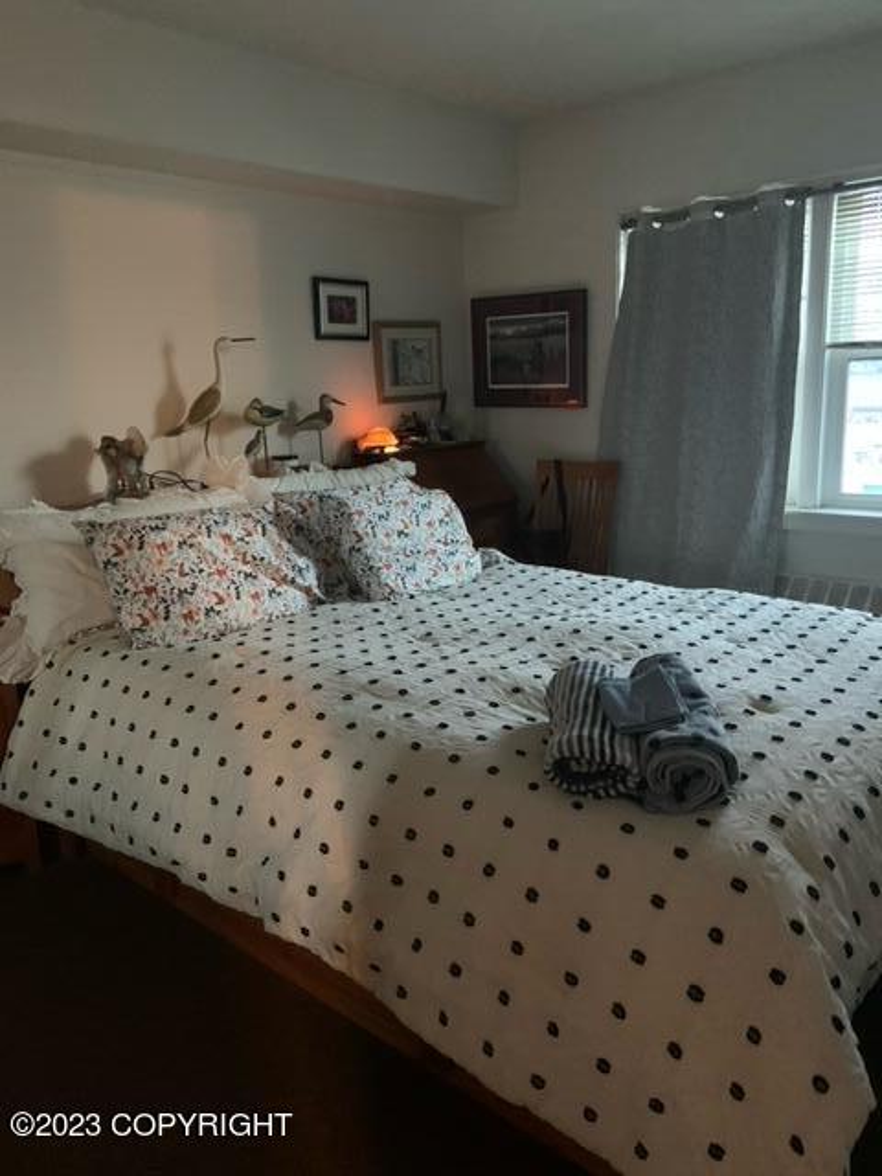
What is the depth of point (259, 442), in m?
3.232
